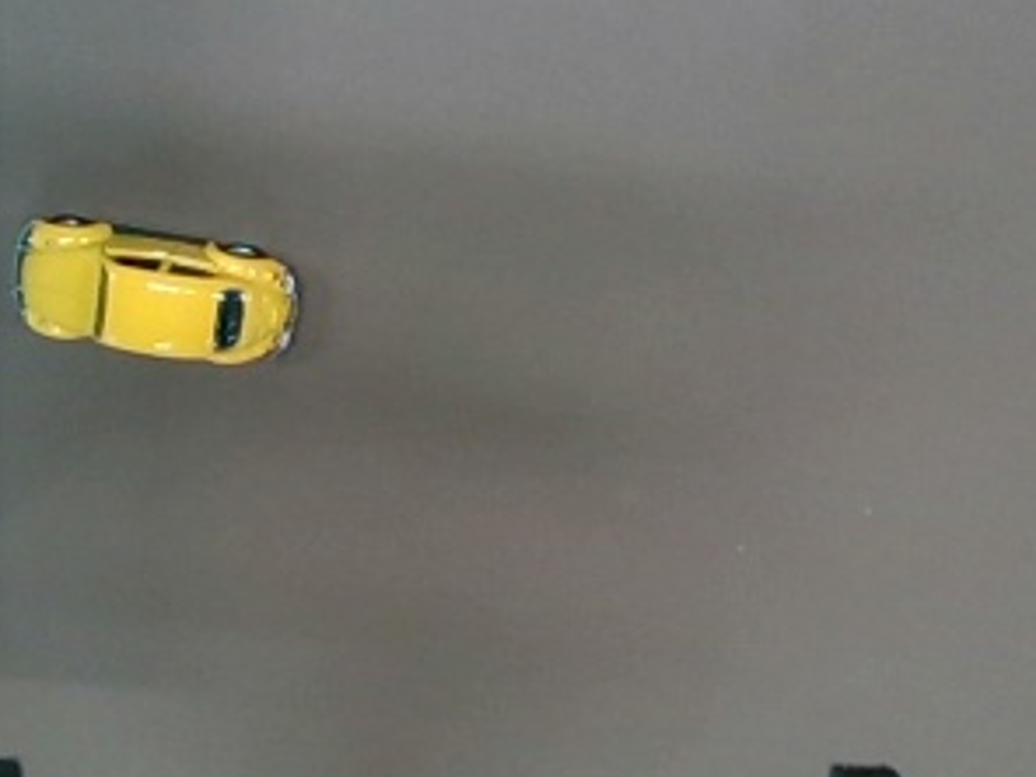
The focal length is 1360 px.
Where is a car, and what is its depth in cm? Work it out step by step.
Location: (155, 292)
Opposite edges: (20, 271), (296, 319)
Span in the image = √((296 − 20)² + (319 − 271)²) = 280 px
True span ≈ 10.9 cm
Depth = focal length × true span ÷ span in the image = 1360 × 10.9 ÷ 280 = 52.9 cm
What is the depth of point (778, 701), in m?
0.62
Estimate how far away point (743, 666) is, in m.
0.62
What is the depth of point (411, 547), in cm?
59.6
